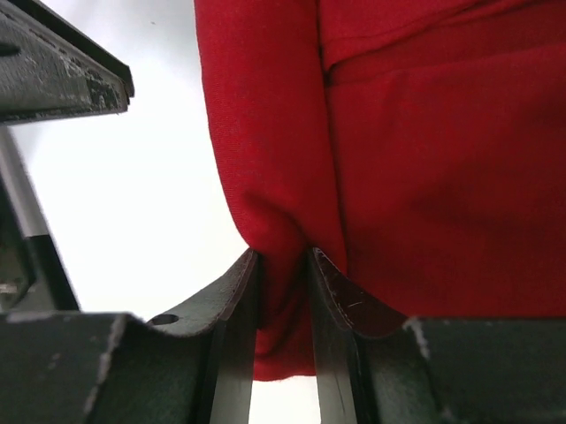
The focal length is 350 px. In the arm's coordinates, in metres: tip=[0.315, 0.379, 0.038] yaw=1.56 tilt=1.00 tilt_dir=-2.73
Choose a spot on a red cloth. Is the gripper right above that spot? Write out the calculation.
Red cloth: pixel (387, 134)
Where the gripper would land: (284, 253)
Gap right in the picture: about 0.040 m
Gap up in the picture: about 0.048 m
Picture right, in the arm's axes = (cos(yaw), sin(yaw)) = (cos(1.56), sin(1.56)) = (0.011, 1.000)
Picture up, in the arm's axes = (-sin(yaw), cos(yaw)) = (-1.000, 0.011)
Move = gap right * picture right + gap up * picture up = 0.040 * (0.011, 1.000) + 0.048 * (-1.000, 0.011) = (-0.048, 0.041) m
Goal = tip + move = (0.315, 0.379) + (-0.048, 0.041) = (0.267, 0.420) m
Distance to move = sqrt((-0.048)^2 + 0.041^2) = 0.063 m
Lined up (within 0.02 m)? 0.063 >= 0.02, so no
